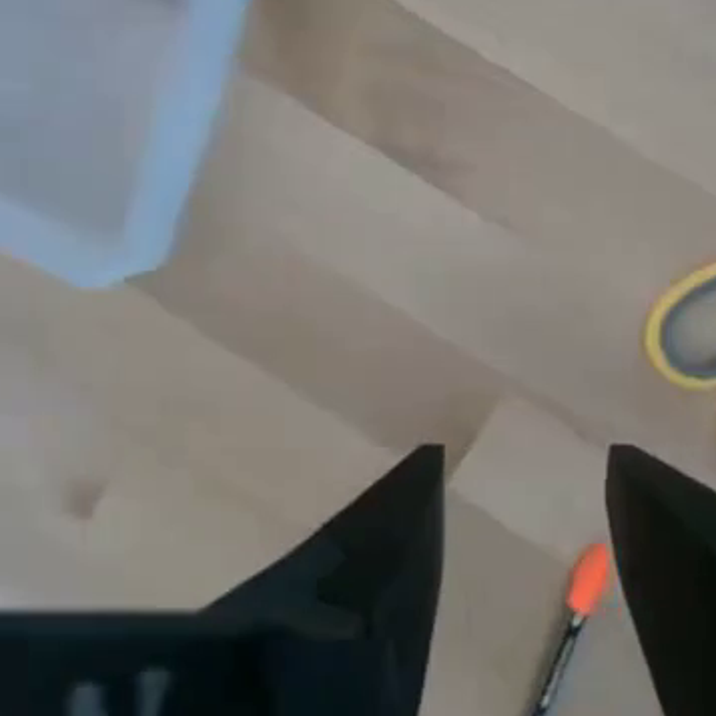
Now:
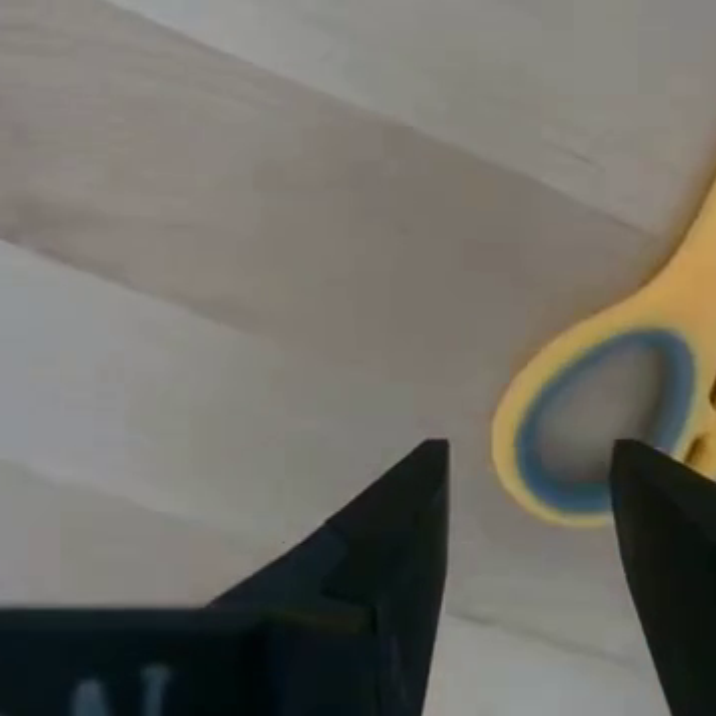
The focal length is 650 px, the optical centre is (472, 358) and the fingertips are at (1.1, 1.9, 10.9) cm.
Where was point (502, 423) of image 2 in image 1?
[654, 321]
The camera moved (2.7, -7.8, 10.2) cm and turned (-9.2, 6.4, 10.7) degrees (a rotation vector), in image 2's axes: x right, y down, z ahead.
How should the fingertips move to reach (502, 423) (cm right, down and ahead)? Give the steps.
In image 1: (654, 321)
Lens distortion: small
With the camera's turn undone = (654, 321) rotated by (9.2, -6.4, -10.7) degrees = (562, 190)
Disparity in y = 190 - 423 = -233 px
Pixels from centre = 190 - 358 = -168 px
Depth = (focal length * move down - pixels from centre * move ahead) / disparity = (650 * (-7.8) - (-168) * 10.2) / (-233) = (-5070 - (-1713.6)) / (-233) = -3356.4 / (-233) = 14.4 cm
Right of the camera = (x - centre x) * depth / focal length = (502 - 472) * 14.4 / 650 = 0.7 cm
Down from the camera = (y - centre y) * depth / focal length = (423 - 358) * 14.4 / 650 = 1.4 cm
From the fingertips = (right, down, depth) - fingertips = (0.7, 1.4, 14.4) - (1.1, 1.9, 10.9) = (-0.4, -0.5, 3.5) cm
Between the fingers? no
